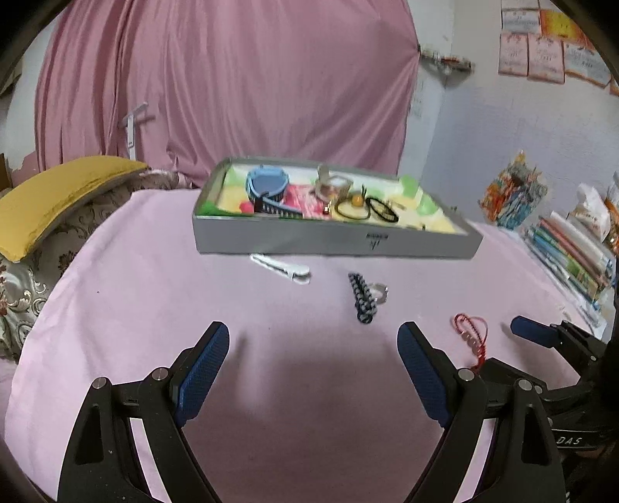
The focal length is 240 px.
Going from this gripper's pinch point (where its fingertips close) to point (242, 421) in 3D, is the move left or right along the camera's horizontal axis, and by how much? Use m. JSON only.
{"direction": "left", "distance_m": 0.035}

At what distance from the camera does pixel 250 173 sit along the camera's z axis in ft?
0.94

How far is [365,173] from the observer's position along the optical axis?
0.44 metres

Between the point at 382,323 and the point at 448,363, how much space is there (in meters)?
0.10

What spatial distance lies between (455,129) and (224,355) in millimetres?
1481

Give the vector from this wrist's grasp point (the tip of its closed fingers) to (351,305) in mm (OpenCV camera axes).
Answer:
(31, -1, 50)

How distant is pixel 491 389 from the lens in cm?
5.7

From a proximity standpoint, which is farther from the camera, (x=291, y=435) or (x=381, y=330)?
(x=381, y=330)

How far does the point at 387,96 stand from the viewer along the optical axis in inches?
39.90

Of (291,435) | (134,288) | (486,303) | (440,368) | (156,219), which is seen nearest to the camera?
(440,368)

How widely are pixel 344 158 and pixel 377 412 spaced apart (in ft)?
4.24

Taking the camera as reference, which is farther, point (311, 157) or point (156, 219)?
point (311, 157)

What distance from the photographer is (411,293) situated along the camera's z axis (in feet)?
0.67

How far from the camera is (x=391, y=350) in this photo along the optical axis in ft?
0.49

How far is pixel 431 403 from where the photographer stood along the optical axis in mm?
65

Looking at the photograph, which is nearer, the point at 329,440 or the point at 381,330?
the point at 329,440

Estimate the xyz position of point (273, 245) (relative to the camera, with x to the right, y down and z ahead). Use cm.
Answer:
(-3.3, -1.3, 20.6)

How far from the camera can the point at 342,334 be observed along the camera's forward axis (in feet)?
0.51

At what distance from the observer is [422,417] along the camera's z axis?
0.359ft

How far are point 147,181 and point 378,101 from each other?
3.819 ft

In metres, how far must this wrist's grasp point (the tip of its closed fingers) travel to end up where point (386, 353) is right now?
0.06

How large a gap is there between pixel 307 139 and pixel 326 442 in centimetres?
126.8

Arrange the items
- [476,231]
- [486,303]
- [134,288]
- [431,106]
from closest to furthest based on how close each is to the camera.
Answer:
[134,288] → [486,303] → [476,231] → [431,106]

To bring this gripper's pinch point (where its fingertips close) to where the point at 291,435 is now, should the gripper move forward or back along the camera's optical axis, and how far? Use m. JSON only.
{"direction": "back", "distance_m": 0.034}

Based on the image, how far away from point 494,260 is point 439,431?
12.28 inches

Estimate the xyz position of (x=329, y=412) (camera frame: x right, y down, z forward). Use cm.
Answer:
(1.0, 8.2, 11.0)

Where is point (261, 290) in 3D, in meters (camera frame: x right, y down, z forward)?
(-0.037, 0.022, 0.177)
